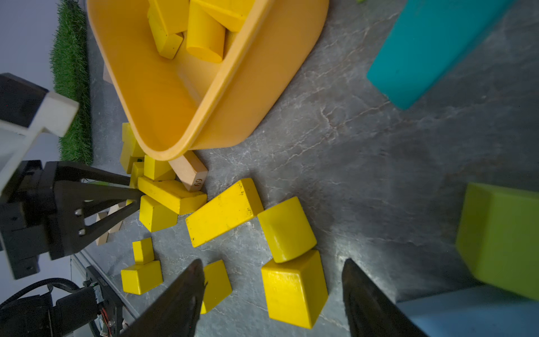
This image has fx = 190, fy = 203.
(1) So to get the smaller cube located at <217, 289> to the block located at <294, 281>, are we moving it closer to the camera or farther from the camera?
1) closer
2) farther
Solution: 1)
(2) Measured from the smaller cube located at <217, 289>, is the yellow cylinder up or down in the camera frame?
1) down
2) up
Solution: 2)
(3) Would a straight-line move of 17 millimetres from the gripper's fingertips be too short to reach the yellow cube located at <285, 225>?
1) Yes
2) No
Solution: 1)
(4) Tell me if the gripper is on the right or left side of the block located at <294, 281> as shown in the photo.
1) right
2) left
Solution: 2)
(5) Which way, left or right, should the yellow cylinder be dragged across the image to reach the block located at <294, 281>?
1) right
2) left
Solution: 1)
